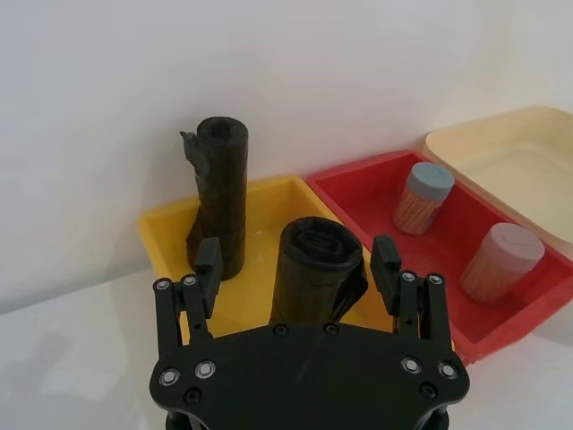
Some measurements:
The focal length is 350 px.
[request] Estimate how far from the lens point x=500, y=38 is.
[reply] ~453mm
[request] From the camera's point of view, which is nearer: point x=236, y=279 or point x=116, y=125?
[reply] Point x=116, y=125
[request] How do point x=25, y=199 and point x=174, y=367 compare, which is closer to the camera?
[reply] Point x=174, y=367
[request] Need the closer of point x=42, y=279 and point x=399, y=304 to the camera.
[reply] Point x=399, y=304
[request] Next, the distance between point x=399, y=304 and point x=174, y=367.
[reply] ~91mm
[request] Quick check: how far is point x=42, y=279 from point x=116, y=125?
[reply] ~172mm
[request] Taking depth into account, what's the distance between point x=500, y=38 and point x=236, y=279?
[reply] ~452mm
